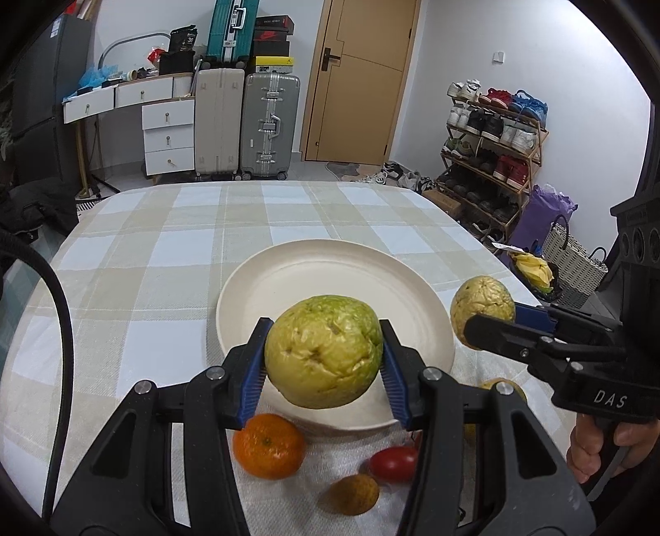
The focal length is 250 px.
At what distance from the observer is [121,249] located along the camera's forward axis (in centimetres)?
23.7

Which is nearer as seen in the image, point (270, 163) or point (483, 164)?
point (483, 164)

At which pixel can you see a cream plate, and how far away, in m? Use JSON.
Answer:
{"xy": [330, 272], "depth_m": 0.262}

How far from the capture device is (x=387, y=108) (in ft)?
6.647

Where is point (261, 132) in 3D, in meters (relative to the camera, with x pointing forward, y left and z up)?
(1.397, 0.381, 0.775)

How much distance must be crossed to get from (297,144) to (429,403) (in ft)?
7.294

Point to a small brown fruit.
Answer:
(353, 494)

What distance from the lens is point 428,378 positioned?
2.84 inches

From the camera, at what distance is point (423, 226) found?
0.411m

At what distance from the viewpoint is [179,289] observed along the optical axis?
0.213 meters

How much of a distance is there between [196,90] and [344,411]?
161.8cm

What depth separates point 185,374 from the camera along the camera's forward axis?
14.9 cm

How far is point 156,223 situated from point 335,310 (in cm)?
31.5

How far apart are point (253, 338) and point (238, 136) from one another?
159.4 centimetres

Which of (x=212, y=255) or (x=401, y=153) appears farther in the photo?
(x=401, y=153)

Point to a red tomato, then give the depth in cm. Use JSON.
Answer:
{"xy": [394, 464], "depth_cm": 10.5}

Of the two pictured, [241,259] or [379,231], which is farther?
[379,231]

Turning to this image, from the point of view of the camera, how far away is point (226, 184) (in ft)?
1.384

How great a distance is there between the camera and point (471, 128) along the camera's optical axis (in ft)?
3.841

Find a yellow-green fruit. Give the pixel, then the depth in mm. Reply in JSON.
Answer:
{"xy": [324, 357], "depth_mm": 79}

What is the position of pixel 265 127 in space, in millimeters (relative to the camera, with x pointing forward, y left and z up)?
(1381, 353, 801)
